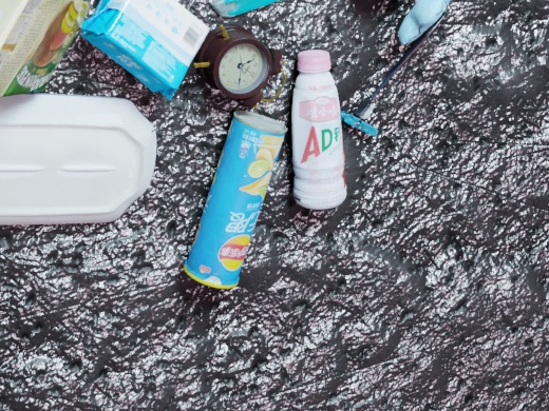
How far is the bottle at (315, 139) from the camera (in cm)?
121.6
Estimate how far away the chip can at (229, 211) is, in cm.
119.4
